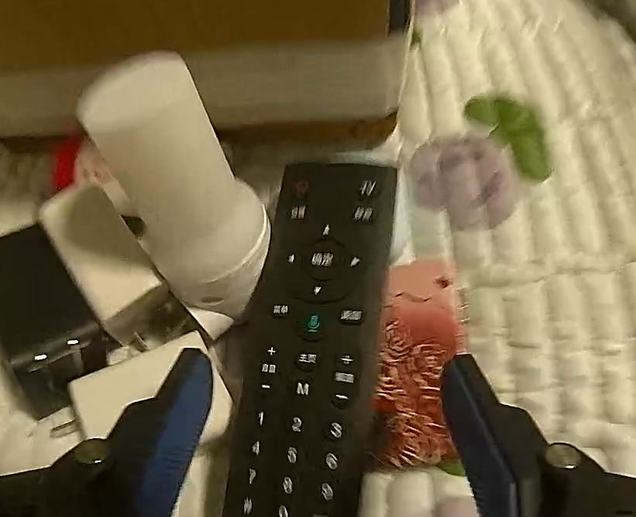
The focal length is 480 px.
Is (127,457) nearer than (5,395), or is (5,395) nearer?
(127,457)

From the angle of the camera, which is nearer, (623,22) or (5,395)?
(5,395)

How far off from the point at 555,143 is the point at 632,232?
5.0 centimetres

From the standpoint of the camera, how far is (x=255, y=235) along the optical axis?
153 millimetres

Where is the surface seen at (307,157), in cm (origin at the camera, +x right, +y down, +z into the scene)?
(-0.4, -4.3, 20.2)

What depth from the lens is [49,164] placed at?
0.217 meters

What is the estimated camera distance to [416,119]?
7.91 inches

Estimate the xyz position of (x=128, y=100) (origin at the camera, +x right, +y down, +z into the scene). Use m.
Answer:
(-0.050, -0.041, 0.113)

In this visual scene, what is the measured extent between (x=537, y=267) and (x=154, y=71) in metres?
0.140

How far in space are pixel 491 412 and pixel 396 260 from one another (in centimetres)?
9.2

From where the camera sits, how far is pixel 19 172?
215 mm

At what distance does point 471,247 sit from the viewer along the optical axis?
0.554ft

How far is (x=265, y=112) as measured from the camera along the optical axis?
17.0cm

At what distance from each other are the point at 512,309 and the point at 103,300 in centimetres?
13.8

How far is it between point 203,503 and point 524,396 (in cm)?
11.2

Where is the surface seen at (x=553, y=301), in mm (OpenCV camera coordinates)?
(81, 15, 151)

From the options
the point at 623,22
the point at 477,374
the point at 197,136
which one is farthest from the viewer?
the point at 623,22

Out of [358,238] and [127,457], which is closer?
[127,457]

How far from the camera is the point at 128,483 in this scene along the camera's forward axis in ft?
0.233

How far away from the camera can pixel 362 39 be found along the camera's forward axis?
0.442 ft

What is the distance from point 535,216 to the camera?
0.165 metres

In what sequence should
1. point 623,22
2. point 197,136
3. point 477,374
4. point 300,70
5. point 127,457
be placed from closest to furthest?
point 127,457
point 477,374
point 197,136
point 300,70
point 623,22

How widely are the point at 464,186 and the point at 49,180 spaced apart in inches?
7.73
